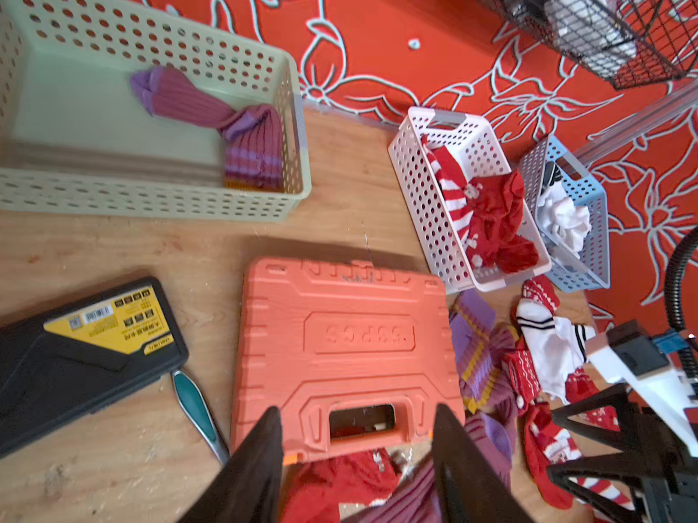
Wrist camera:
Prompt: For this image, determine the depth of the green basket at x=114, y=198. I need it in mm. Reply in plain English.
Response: The distance between the lens and the green basket at x=114, y=198 is 286 millimeters.

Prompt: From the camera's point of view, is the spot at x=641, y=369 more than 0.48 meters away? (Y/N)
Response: N

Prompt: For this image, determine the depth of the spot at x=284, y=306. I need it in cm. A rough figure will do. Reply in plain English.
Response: The spot at x=284, y=306 lies at roughly 31 centimeters from the camera.

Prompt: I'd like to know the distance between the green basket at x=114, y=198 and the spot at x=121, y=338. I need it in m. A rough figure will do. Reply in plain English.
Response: From the green basket at x=114, y=198 to the spot at x=121, y=338 it is 0.12 meters.

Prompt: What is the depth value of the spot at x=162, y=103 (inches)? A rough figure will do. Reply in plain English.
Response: The estimated depth of the spot at x=162, y=103 from the camera is 14 inches.

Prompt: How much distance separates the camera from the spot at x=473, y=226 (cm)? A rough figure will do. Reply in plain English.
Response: The spot at x=473, y=226 appears at a camera distance of 49 centimeters.

